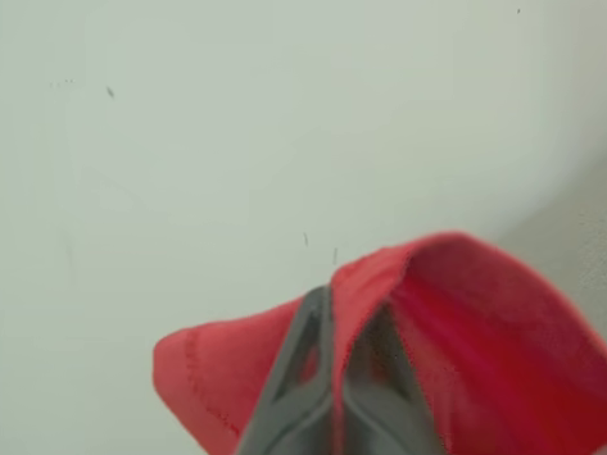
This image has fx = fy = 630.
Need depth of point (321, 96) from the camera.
approximately 69.8 cm
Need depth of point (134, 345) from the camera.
approximately 60.4 cm
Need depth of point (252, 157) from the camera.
approximately 65.5 cm
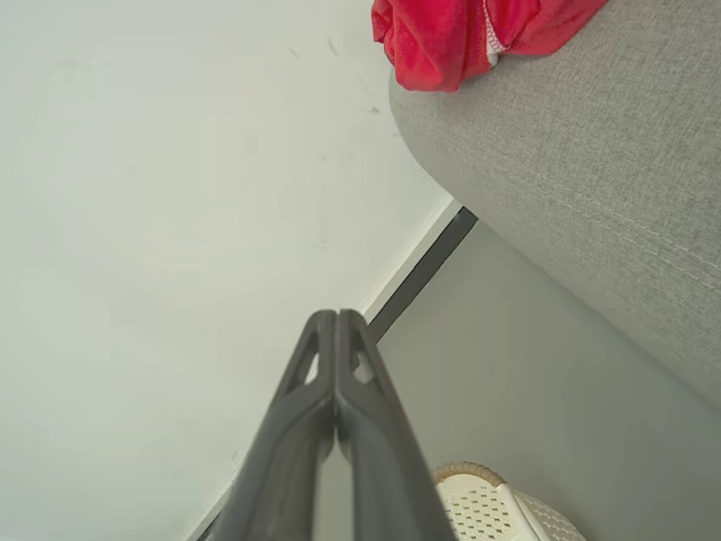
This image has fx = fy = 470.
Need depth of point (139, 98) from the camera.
approximately 55.7 cm
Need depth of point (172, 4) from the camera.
approximately 52.2 cm
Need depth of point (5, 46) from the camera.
approximately 49.9 cm
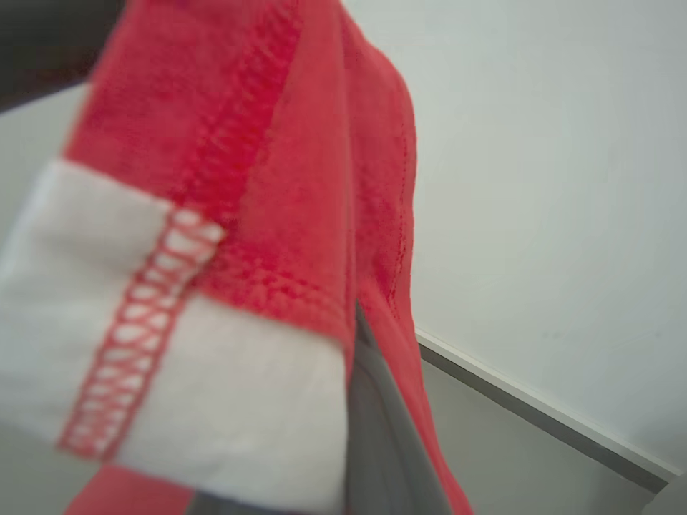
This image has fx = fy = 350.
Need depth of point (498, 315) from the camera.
approximately 61.4 cm
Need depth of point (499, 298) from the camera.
approximately 60.1 cm
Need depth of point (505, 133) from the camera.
approximately 51.3 cm
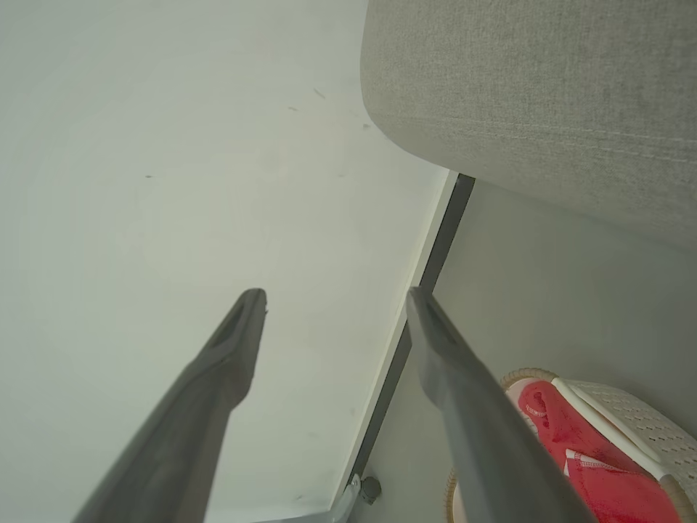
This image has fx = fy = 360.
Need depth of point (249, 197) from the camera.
approximately 62.4 cm
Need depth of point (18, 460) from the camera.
approximately 71.9 cm
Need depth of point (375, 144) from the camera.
approximately 63.8 cm
